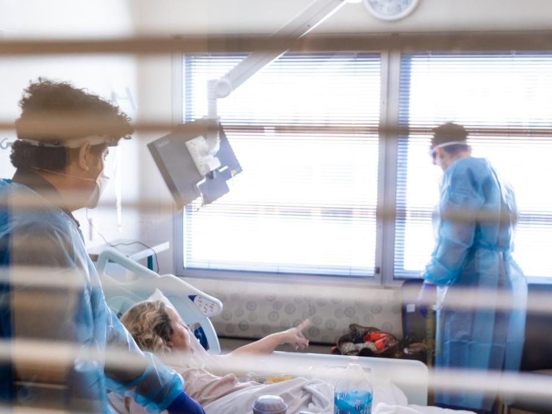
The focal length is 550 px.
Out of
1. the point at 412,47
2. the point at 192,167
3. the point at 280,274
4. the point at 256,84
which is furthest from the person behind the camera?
the point at 256,84

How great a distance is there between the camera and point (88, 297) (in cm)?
74

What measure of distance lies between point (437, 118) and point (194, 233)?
2.83 ft

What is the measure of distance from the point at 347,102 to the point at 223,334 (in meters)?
1.22

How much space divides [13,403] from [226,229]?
1.69ft

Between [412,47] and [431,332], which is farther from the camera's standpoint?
[431,332]

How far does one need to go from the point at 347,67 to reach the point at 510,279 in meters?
1.07

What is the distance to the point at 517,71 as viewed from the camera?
75 cm

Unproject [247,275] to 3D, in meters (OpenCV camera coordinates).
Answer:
(-0.08, 0.18, 1.48)

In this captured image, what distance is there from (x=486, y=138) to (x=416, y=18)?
0.90ft

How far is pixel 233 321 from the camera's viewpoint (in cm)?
248

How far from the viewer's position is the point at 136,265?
1.75 m

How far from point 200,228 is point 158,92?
0.51 metres

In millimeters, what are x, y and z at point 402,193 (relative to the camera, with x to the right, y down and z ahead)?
(224, -25, 988)

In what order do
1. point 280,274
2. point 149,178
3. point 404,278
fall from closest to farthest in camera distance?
point 149,178
point 280,274
point 404,278

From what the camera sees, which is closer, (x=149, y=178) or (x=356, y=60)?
(x=149, y=178)

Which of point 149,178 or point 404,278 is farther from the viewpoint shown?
point 404,278

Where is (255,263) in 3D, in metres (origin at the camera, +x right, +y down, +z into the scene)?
(-0.06, 0.16, 1.58)

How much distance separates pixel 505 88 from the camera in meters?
1.11

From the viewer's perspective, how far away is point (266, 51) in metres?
0.59

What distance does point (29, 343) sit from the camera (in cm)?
63

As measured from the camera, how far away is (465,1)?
79 centimetres

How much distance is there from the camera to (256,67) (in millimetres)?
688
